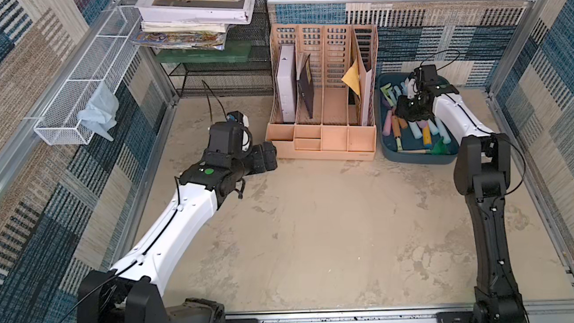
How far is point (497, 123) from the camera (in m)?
1.158
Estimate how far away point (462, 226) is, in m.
0.915
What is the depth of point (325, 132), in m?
1.024
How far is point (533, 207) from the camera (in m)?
0.954
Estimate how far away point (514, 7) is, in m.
1.025
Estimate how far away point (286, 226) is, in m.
0.912
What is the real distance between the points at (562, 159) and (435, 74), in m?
0.422
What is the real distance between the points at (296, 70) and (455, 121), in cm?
50.4
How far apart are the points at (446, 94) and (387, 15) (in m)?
0.372
